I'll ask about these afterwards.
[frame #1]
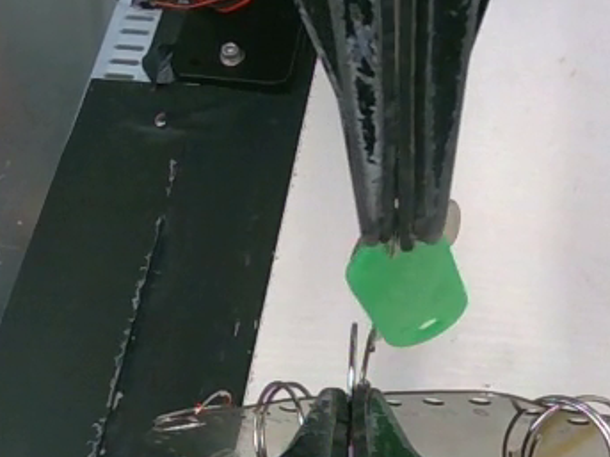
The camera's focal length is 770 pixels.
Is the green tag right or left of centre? right
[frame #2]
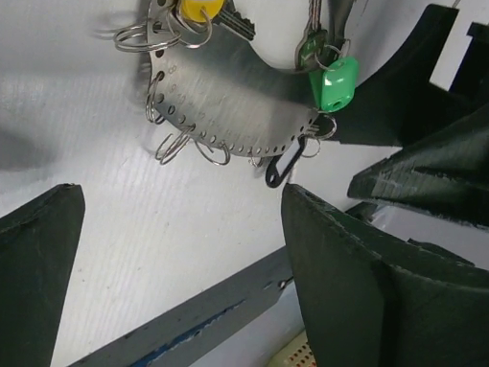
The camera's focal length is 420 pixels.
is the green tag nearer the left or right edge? right
